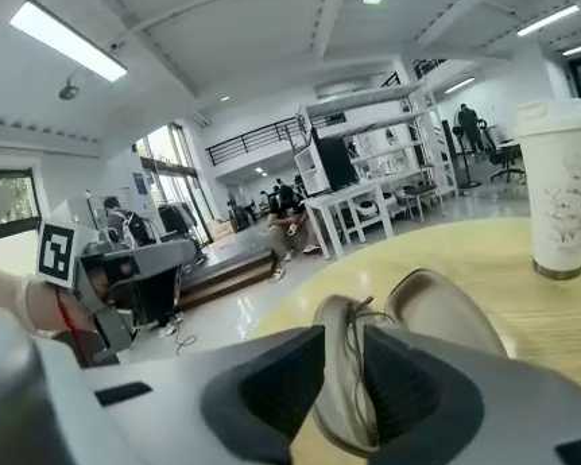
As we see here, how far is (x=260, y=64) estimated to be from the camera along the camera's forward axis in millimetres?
2588

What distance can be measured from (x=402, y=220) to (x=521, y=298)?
8.844ft

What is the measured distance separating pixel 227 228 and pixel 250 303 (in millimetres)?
5100

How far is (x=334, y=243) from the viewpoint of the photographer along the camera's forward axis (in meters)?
1.61

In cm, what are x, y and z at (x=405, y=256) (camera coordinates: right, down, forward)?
(20.4, 4.6, 32.5)

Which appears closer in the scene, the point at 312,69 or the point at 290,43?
the point at 290,43

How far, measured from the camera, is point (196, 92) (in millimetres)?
2650

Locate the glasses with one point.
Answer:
[355,322]

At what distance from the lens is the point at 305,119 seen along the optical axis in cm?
228.8

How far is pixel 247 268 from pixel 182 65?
2.78 meters

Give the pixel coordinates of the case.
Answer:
(446, 310)

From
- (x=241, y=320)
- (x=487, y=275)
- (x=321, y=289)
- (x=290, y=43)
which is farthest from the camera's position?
(x=290, y=43)

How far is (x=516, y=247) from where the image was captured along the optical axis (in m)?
0.18

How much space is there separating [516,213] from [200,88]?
4.38 meters

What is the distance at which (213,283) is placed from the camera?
2.89 m

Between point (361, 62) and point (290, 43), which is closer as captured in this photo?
point (290, 43)

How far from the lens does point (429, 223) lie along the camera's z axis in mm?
2062

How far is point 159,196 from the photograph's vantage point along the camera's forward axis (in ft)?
16.25

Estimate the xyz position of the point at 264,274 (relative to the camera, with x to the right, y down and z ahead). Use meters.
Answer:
(-0.332, 0.526, 2.611)
